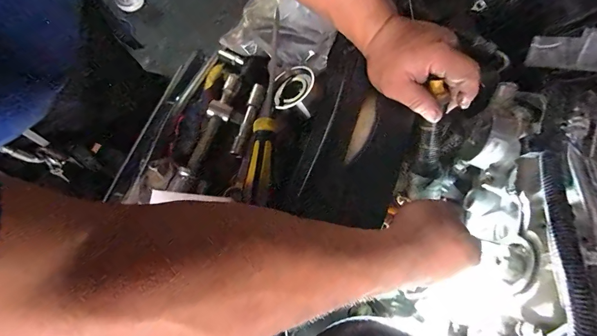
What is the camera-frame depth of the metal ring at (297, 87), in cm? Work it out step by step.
Opposite edges: (306, 66), (306, 117)
Actual size across the line of sight ≈ 5.9 cm
Apparent size = 117 - 66 = 51 px
Focal length ≈ 320 px
Distance = focal length · actual size / apparent size = 320 · 5.9 / 51 = 37.0 cm
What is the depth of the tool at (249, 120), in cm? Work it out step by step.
Opposite edges: (260, 84), (236, 156)
Actual size across the line of sight ≈ 9.0 cm
Apparent size = √((260 - 236)² + (156 - 84)²) = 76 px
Distance = focal length · actual size / apparent size = 320 · 9.0 / 76 = 37.9 cm
